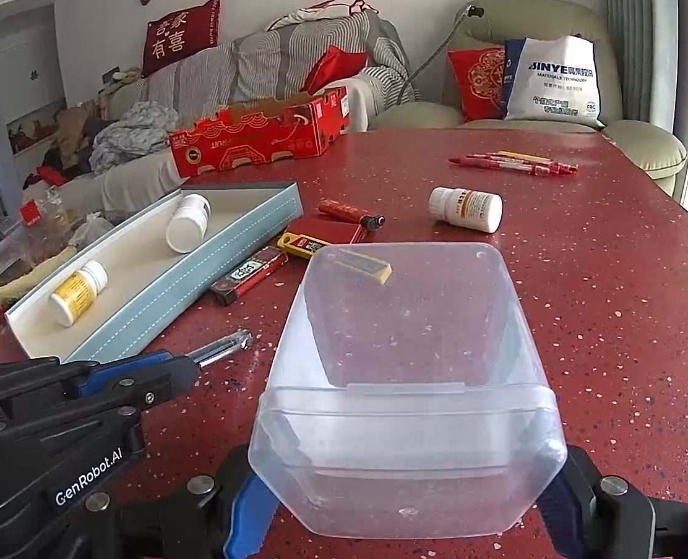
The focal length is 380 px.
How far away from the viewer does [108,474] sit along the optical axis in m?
0.090

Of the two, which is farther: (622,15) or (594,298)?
(622,15)

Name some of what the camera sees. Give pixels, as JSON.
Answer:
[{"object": "clear bin", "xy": [411, 412]}]

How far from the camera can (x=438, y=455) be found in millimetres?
70

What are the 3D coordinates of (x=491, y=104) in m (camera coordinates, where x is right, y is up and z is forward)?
(0.510, 0.654, 1.214)

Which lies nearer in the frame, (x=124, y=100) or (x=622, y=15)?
(x=622, y=15)

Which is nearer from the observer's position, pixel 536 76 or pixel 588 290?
pixel 588 290

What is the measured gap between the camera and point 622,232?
0.273 meters

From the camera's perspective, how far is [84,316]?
30.5 cm

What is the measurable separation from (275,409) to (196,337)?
192 mm

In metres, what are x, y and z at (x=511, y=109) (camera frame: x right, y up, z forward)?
(0.518, 0.567, 1.062)

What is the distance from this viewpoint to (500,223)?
1.036 feet

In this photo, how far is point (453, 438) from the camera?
0.072 m

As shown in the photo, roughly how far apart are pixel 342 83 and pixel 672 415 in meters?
1.274

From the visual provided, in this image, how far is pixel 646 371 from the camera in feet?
0.499

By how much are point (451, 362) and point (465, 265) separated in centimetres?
3.6

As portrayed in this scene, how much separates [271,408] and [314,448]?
1.4 centimetres

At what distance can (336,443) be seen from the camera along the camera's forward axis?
0.075m
